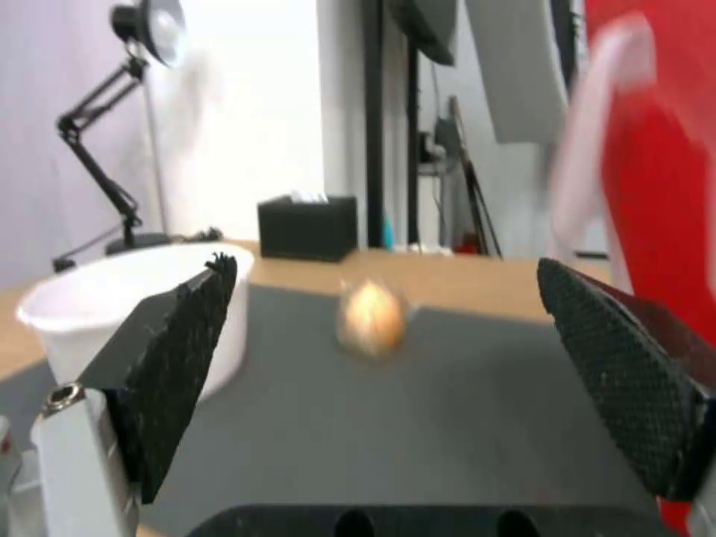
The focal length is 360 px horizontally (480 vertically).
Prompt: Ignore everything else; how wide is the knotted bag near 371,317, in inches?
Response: 3.5 in

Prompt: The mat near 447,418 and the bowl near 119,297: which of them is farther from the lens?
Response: the bowl

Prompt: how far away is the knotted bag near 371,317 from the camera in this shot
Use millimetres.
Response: 452 mm

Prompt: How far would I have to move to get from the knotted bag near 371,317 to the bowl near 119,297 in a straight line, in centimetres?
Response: 33.3 cm

